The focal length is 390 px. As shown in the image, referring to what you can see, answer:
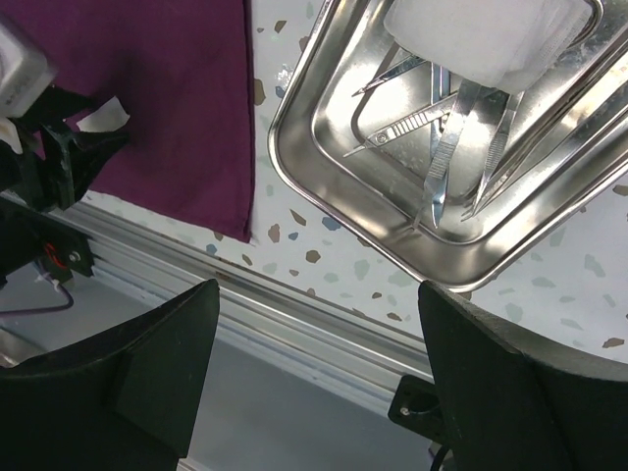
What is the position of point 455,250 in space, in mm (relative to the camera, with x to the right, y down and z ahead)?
(93, 6, 267)

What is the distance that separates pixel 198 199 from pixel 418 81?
21.8 centimetres

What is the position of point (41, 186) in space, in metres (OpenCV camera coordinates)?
(-0.199, -0.039, 0.271)

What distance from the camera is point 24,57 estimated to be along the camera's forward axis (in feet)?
0.616

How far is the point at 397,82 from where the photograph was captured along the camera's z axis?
23.0cm

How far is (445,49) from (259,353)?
0.364 m

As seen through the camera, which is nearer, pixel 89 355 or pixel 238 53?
pixel 89 355

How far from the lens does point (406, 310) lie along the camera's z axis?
0.324 meters

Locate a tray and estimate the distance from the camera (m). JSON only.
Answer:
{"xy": [343, 211], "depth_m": 0.262}

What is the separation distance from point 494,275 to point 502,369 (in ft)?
0.504

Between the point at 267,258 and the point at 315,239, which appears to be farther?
the point at 267,258

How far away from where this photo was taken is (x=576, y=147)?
0.207 meters

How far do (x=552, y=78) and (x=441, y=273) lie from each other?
4.89 inches

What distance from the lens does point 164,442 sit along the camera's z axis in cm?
9.7

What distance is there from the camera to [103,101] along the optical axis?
0.339m

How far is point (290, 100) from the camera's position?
0.221 m

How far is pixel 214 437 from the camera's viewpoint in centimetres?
62.6
